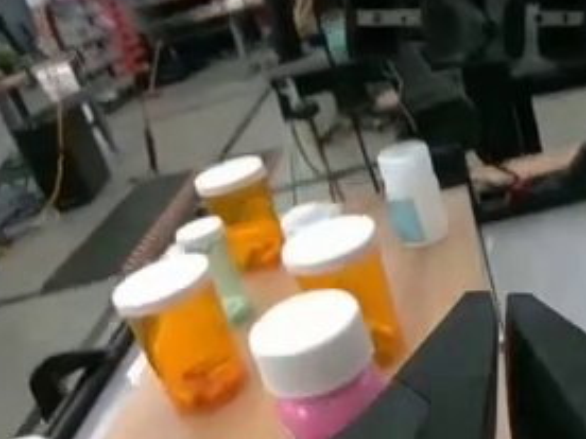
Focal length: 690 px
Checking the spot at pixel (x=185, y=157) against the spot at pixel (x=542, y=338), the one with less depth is the spot at pixel (x=542, y=338).
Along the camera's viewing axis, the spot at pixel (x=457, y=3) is 47 centimetres out.
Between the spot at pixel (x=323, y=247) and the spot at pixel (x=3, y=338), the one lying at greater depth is the spot at pixel (x=3, y=338).
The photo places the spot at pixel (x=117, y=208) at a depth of 322 centimetres.
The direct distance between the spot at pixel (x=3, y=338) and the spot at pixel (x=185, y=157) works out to 119 centimetres.
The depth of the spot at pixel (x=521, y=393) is 8 centimetres.
